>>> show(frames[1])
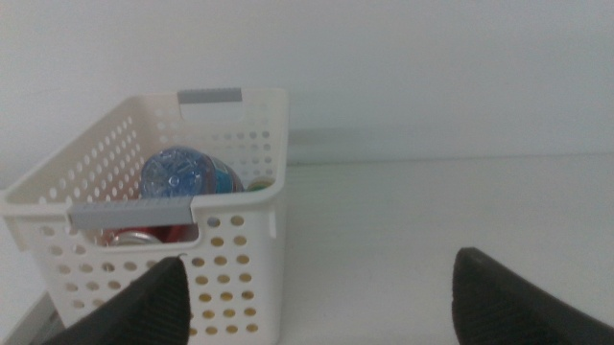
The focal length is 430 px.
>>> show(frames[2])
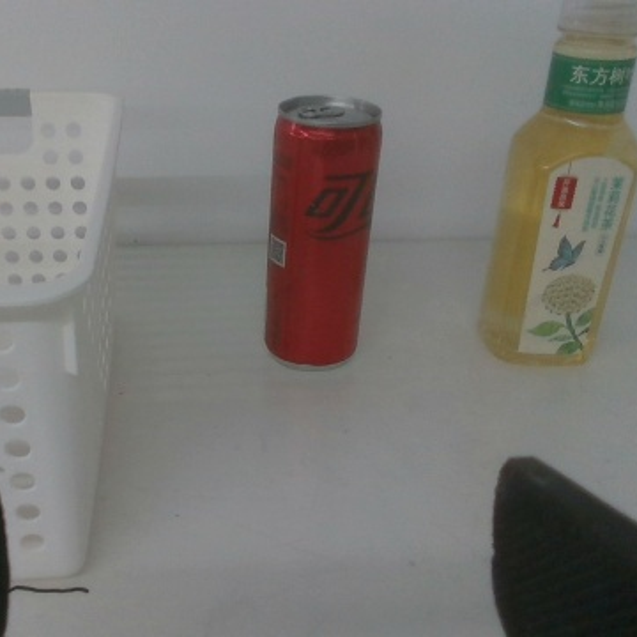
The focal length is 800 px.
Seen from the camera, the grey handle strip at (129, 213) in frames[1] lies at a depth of 25.2 centimetres.
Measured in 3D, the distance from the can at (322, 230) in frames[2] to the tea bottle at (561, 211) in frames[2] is 12.6 centimetres.
